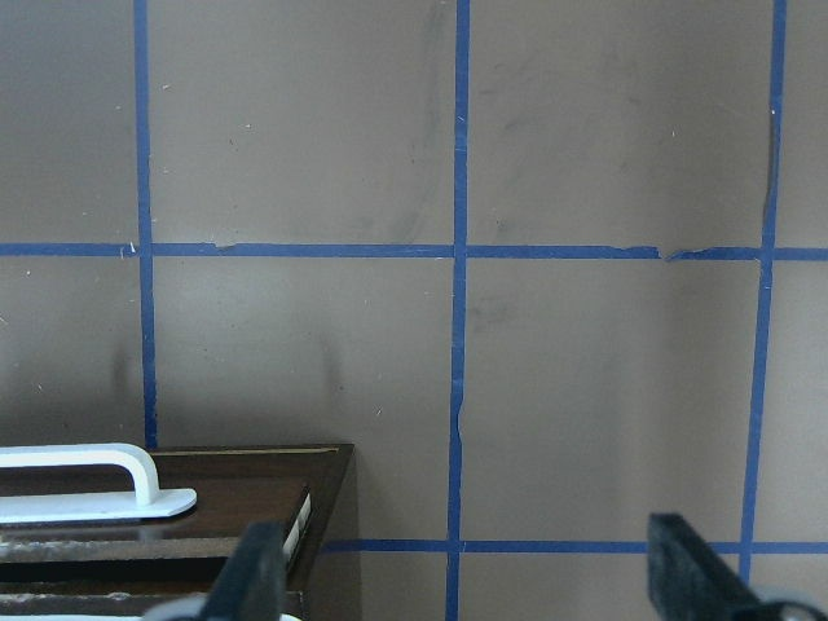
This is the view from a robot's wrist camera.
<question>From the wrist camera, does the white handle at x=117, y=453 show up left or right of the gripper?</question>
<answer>Looks like left.</answer>
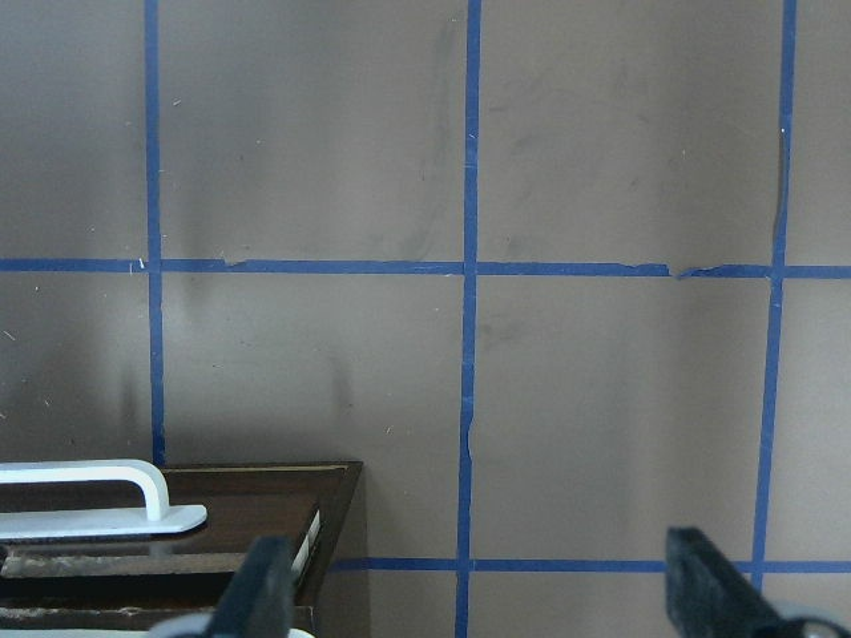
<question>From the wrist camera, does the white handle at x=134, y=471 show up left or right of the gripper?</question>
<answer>Looks like left.</answer>
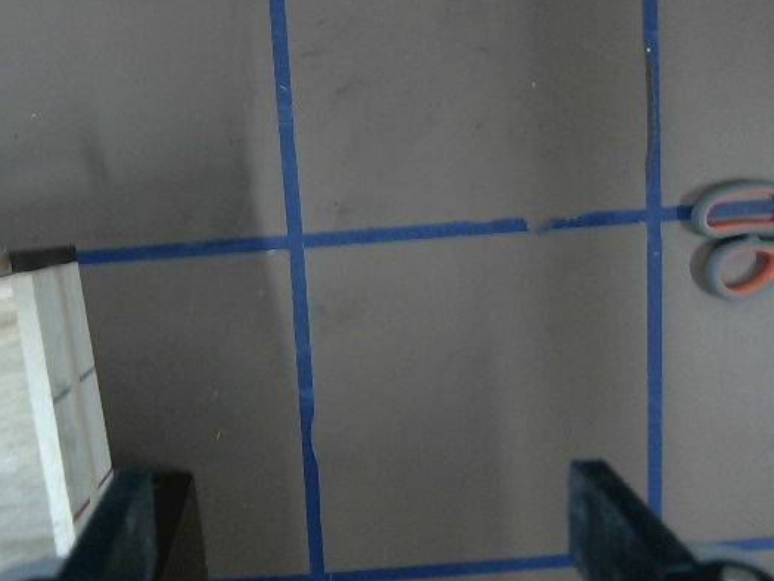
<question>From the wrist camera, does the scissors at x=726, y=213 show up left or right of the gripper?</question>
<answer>Looks like right.</answer>
